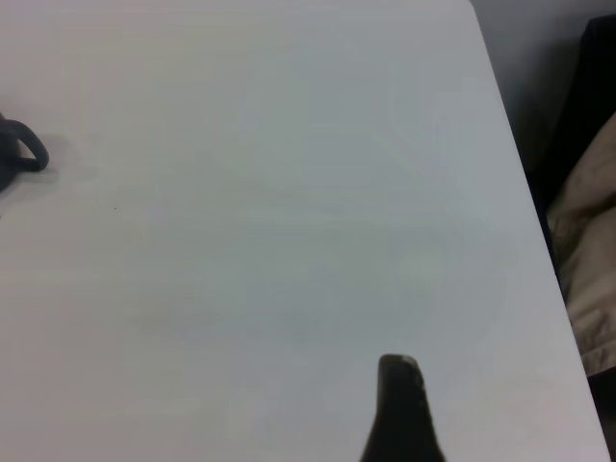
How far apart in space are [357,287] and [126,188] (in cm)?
24.4

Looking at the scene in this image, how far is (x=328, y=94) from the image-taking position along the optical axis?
64.8cm

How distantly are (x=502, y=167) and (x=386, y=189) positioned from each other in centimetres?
12.4

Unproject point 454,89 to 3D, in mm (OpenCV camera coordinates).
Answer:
(170, -163, 657)

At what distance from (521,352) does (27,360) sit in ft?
1.33

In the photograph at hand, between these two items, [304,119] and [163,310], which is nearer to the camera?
[163,310]

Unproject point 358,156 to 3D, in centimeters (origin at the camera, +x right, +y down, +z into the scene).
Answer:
(5.7, -8.2, 60.3)

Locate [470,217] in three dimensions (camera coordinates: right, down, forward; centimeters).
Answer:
(16.1, -1.8, 56.6)

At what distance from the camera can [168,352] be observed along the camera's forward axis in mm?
484

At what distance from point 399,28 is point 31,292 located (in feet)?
1.65

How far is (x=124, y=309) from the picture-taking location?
50.3 centimetres

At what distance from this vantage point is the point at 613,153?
2.649ft

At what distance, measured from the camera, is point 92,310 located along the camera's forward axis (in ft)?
1.65

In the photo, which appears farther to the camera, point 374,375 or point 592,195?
point 592,195

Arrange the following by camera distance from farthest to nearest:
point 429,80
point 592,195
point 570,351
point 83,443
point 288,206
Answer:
point 592,195 > point 429,80 > point 288,206 > point 570,351 > point 83,443

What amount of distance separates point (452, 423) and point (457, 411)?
1.0cm

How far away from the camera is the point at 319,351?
489 millimetres

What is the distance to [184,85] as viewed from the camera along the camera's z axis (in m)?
0.65

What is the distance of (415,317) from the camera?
508 mm

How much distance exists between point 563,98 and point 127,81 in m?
0.78

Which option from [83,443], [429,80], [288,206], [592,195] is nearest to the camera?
[83,443]

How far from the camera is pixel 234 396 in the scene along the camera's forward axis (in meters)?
0.47
